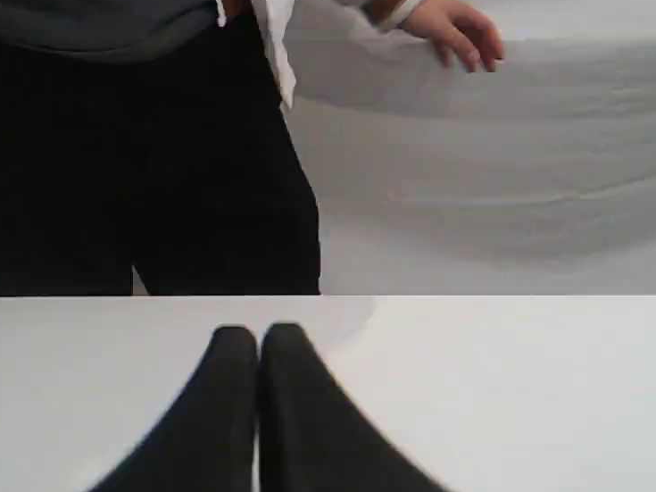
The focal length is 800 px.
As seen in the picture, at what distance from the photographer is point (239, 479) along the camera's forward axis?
0.250ft

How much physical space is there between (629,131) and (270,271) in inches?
26.56

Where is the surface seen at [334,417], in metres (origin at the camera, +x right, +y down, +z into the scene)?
(0.001, 0.019, 0.090)

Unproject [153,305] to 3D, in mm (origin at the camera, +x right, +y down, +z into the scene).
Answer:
(-150, 52, 689)

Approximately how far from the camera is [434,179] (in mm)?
1211

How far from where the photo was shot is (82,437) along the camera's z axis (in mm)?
512

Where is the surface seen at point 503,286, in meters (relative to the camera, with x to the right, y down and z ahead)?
(0.277, 0.062, 1.320)

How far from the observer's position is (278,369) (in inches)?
3.96

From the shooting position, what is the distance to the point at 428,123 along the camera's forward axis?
116.7 centimetres

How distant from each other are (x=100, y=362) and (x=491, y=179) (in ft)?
2.550

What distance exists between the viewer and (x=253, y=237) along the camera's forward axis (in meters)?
0.813

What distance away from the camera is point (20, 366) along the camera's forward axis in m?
0.589

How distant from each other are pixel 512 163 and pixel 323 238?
11.87 inches

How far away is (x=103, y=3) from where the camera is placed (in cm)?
62.7

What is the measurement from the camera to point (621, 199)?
1296mm

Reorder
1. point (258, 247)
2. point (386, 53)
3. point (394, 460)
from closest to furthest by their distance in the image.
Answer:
point (394, 460), point (258, 247), point (386, 53)

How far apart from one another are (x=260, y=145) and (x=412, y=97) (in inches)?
16.77

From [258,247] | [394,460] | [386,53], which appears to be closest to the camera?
[394,460]

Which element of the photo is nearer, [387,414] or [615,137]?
[387,414]

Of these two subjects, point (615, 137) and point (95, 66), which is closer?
point (95, 66)

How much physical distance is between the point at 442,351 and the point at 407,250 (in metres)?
0.634

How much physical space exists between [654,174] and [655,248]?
13.4 cm

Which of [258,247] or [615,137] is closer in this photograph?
[258,247]
